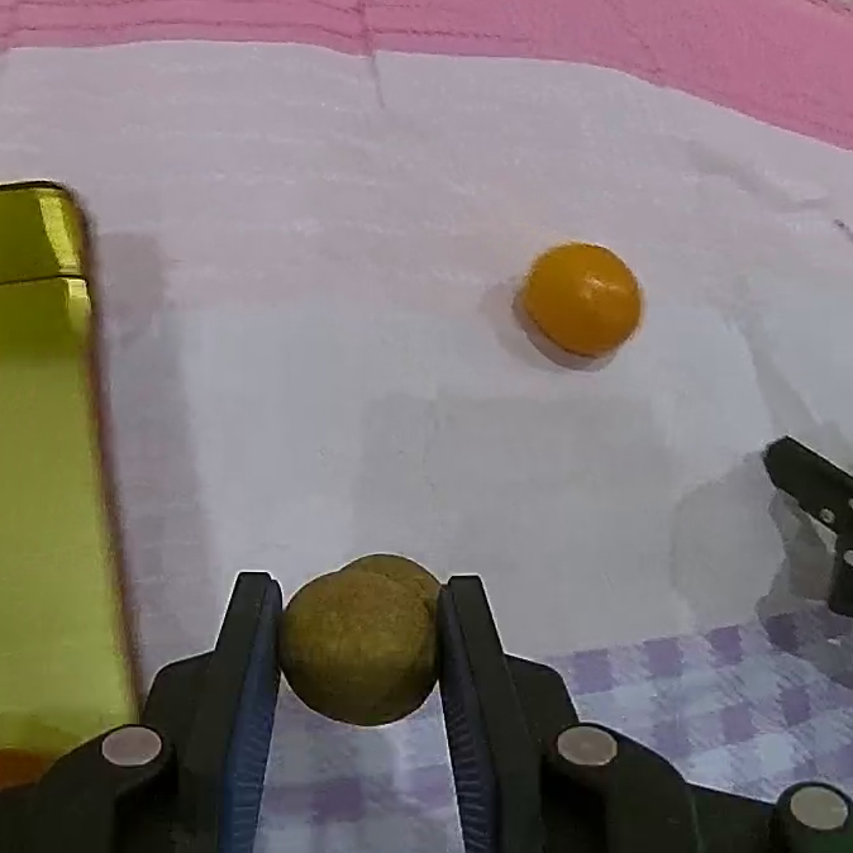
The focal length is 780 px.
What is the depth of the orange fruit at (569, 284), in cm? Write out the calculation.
Actual size ≈ 3.8 cm
Endpoints: (540, 255), (624, 339)
Size in pixels = √((624 − 540)² + (339 − 255)²) = 119 px
Distance = focal length × actual size / size in pixels = 780 × 3.8 / 119 = 24.9 cm
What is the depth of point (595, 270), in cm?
23.4
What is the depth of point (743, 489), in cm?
24.4
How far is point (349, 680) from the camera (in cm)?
10.3
